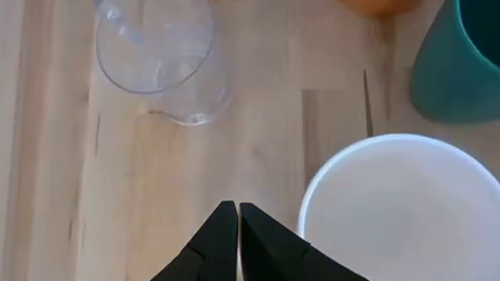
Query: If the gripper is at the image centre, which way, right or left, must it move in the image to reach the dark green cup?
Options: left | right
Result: right
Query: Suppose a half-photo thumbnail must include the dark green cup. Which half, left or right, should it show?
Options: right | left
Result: right
